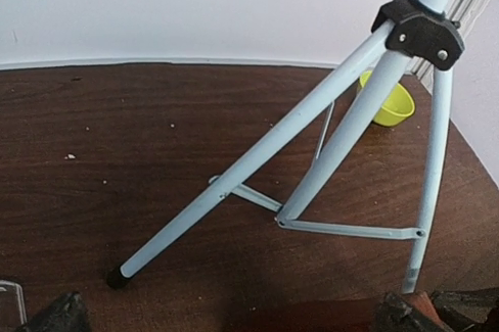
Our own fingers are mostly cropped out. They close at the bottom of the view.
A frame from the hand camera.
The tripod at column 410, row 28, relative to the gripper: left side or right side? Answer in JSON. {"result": "right"}
